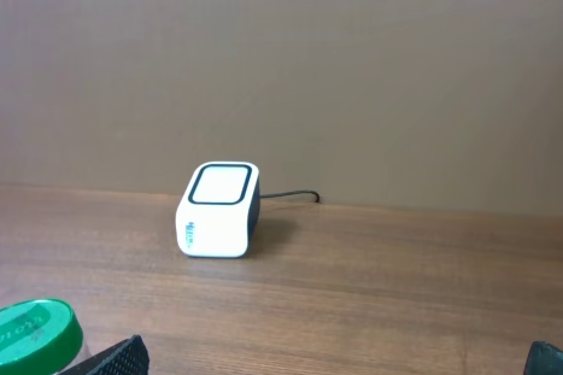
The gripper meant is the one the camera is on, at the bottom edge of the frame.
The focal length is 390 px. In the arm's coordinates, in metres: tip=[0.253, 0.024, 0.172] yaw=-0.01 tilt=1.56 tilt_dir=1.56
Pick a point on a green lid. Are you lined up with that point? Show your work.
Green lid: at (22, 343)
Spot straight below the gripper: below the image
Error right in the image ≈ -0.196 m
Error up in the image ≈ 0.113 m
Image right, in the arm's axes = (cos(yaw), sin(yaw)) = (cos(-0.01), sin(-0.01)) = (1.000, -0.010)
Image up, in the arm's axes = (-sin(yaw), cos(yaw)) = (0.010, 1.000)
Move = error right × image right + error up × image up = -0.196 × (1.000, -0.010) + 0.113 × (0.010, 1.000) = (-0.195, 0.115) m
Target = tip + move = (0.253, 0.024) + (-0.195, 0.115) = (0.058, 0.139) m
Length of the move = √((-0.195)² + 0.115²) = 0.226 m
Lined up (within 0.02 m)? 0.226 ≥ 0.02, so no
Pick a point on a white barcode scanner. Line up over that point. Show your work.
White barcode scanner: at (217, 211)
Spot straight below the gripper: below the image
Error right in the image ≈ -0.147 m
Error up in the image ≈ 0.363 m
Image right, in the arm's axes = (cos(yaw), sin(yaw)) = (cos(-0.01), sin(-0.01)) = (1.000, -0.010)
Image up, in the arm's axes = (-sin(yaw), cos(yaw)) = (0.010, 1.000)
Move = error right × image right + error up × image up = -0.147 × (1.000, -0.010) + 0.363 × (0.010, 1.000) = (-0.143, 0.364) m
Target = tip + move = (0.253, 0.024) + (-0.143, 0.364) = (0.110, 0.388) m
Length of the move = √((-0.143)² + 0.364²) = 0.391 m
Lined up before the move (within 0.02 m)? 0.391 ≥ 0.02, so no
